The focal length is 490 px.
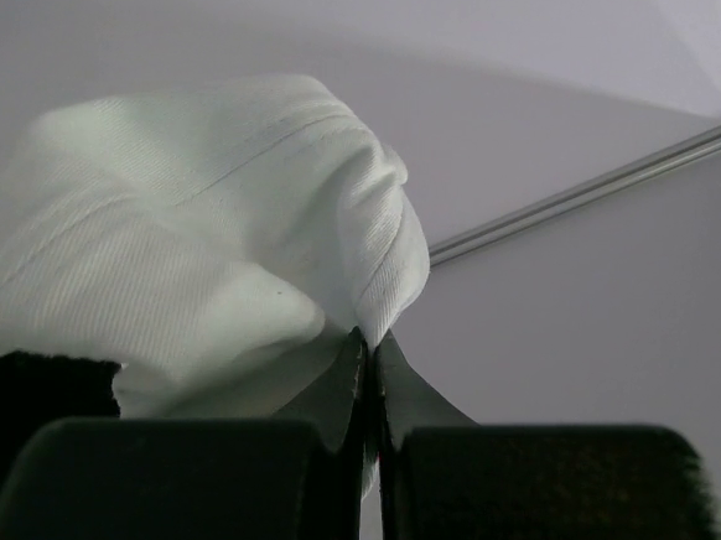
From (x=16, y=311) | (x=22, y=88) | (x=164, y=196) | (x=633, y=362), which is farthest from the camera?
(x=633, y=362)

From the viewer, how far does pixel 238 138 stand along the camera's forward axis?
152 millimetres

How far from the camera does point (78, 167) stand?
5.16 inches

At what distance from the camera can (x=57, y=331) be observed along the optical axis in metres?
0.120

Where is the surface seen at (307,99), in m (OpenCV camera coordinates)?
(-0.017, -0.055, 0.157)

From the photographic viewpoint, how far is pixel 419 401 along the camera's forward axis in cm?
8.9

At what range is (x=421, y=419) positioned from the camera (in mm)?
80

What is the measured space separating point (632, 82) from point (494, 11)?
24.6cm

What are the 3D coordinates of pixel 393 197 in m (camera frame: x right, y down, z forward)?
(0.010, -0.022, 0.147)

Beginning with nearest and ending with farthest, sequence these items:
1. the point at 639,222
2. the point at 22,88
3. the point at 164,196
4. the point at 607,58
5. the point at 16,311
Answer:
1. the point at 16,311
2. the point at 164,196
3. the point at 22,88
4. the point at 607,58
5. the point at 639,222

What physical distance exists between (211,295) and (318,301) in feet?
0.105

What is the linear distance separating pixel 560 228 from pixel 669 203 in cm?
16.7

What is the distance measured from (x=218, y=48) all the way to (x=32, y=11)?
0.510 feet

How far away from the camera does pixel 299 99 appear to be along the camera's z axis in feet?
0.515

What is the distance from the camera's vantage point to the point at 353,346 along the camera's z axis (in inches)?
4.91

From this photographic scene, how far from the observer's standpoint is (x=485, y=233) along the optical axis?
836mm

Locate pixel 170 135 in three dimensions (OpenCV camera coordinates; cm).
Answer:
(-5.7, -4.0, 14.6)

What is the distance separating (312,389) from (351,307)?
4.8 cm

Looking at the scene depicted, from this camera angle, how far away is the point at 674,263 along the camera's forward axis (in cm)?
70.6

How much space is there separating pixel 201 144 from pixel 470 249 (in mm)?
750

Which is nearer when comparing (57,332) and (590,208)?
(57,332)

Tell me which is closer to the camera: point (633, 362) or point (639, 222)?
point (633, 362)
